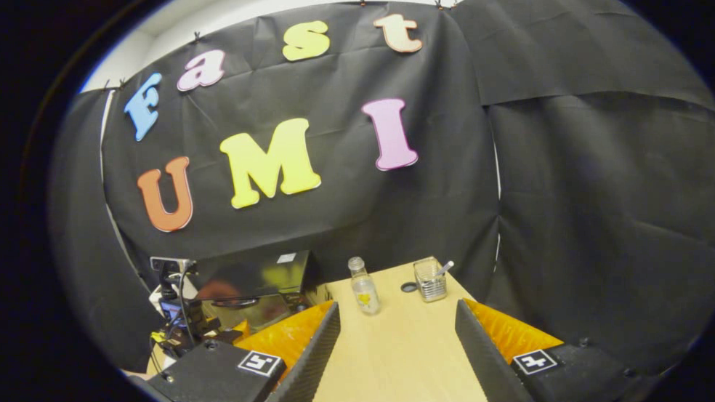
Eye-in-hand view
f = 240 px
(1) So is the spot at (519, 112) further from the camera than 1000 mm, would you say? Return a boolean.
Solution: False
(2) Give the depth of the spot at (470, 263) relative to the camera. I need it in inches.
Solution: 37.7
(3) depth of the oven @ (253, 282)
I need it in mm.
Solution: 504
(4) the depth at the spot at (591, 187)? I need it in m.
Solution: 0.437
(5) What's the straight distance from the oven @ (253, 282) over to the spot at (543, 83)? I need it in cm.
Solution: 112.1
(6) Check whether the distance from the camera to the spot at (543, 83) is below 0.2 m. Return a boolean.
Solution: False
